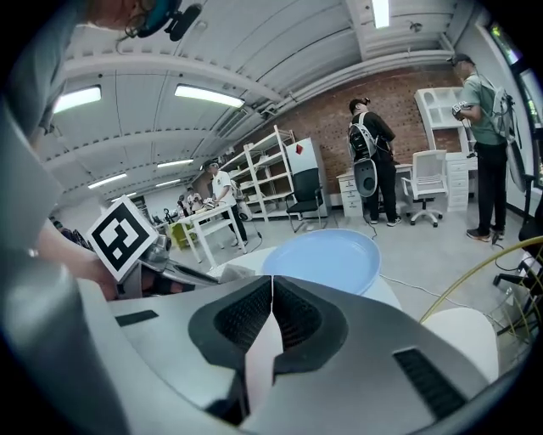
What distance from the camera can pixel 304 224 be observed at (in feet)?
7.570

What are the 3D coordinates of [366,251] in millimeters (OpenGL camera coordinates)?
(193, -82, -226)

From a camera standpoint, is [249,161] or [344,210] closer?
[344,210]

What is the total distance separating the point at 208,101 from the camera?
6.345 feet

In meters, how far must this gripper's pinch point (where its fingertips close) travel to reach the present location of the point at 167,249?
0.152

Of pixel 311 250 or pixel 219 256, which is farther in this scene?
pixel 219 256

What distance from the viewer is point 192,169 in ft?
16.231

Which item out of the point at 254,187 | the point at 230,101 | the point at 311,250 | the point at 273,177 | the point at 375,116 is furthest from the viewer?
the point at 254,187

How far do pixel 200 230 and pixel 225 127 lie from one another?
278.2 centimetres

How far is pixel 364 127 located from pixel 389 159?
463 mm

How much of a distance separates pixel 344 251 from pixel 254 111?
3.330 meters

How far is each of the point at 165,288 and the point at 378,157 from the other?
1879mm

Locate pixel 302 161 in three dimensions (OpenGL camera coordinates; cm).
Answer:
(52.4, 91.1, -220.1)

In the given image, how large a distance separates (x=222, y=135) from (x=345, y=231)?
12.719 feet

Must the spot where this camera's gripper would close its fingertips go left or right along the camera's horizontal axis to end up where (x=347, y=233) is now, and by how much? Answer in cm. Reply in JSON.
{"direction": "right", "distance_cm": 19.1}

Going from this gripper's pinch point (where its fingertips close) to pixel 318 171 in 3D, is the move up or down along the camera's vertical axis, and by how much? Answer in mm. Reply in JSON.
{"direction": "up", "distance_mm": 724}

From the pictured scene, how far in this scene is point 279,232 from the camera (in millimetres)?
2309

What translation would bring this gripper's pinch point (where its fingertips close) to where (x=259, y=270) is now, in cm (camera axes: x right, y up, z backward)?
(-3.2, -10.8, -23.0)

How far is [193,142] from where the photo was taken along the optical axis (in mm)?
3275

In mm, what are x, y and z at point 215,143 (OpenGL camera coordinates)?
(-1892, 2281, -3739)

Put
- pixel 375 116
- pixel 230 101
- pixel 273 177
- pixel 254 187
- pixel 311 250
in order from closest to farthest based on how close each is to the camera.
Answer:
pixel 311 250 < pixel 375 116 < pixel 230 101 < pixel 273 177 < pixel 254 187

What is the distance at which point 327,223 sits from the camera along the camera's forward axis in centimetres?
206.9

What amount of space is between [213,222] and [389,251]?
2.284 metres

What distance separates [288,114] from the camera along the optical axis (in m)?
2.554

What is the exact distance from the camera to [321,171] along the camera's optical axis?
2226 mm

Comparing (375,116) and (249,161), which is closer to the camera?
(375,116)

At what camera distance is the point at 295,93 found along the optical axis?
6.364ft
